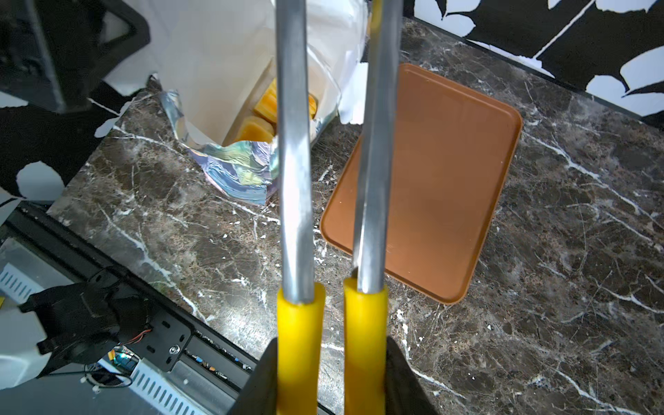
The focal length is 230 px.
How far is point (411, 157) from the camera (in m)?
0.441
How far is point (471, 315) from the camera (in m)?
0.389
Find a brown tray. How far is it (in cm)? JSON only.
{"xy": [457, 130], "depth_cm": 45.1}
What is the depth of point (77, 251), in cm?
42.1
